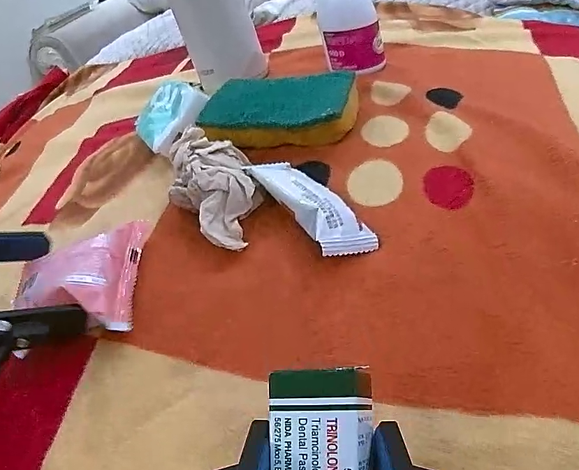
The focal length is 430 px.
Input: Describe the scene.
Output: Several small household items, including a sponge, wrapped packets, a crumpled beige piece of material and bottles, lie on a colourful patterned blanket. Dark gripper parts show at the left edge and at the bottom, where a small printed box sits between two of them.
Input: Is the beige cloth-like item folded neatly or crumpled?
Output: Crumpled up
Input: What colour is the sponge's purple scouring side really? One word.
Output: Green
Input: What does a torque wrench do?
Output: It tightens a fastener to a chosen torque.
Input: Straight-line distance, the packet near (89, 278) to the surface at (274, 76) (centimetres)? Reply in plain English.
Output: About 26.1 centimeters apart.
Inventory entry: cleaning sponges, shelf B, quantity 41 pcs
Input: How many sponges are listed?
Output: 41 pcs
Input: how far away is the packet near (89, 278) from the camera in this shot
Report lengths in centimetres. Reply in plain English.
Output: Its depth is about 20.0 centimeters.
